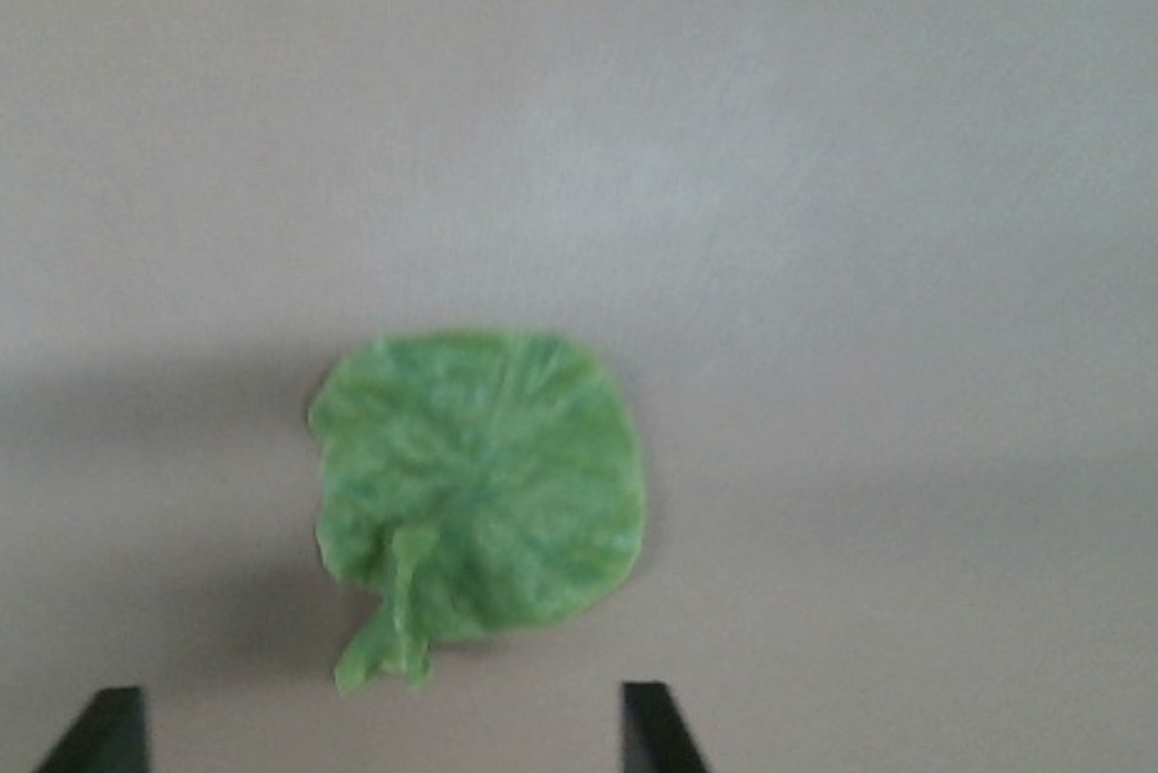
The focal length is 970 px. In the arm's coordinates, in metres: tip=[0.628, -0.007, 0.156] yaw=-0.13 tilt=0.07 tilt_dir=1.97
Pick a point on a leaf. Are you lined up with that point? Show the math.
Leaf: at (483, 490)
Spot straight below the gripper: (426, 513)
Error right in the image ≈ 0.018 m
Error up in the image ≈ 0.007 m
Image right, in the arm's axes = (cos(yaw), sin(yaw)) = (cos(-0.13), sin(-0.13)) = (0.992, -0.130)
Image up, in the arm's axes = (-sin(yaw), cos(yaw)) = (0.130, 0.992)
Move = error right * image right + error up * image up = 0.018 * (0.992, -0.130) + 0.007 * (0.130, 0.992) = (0.019, 0.005) m
New position = tip + move = (0.628, -0.007) + (0.019, 0.005) = (0.647, -0.002) m
Distance to move = sqrt(0.019^2 + 0.005^2) = 0.01965 m
Lined up (within 0.02 m)? 0.01965 < 0.02, so yes
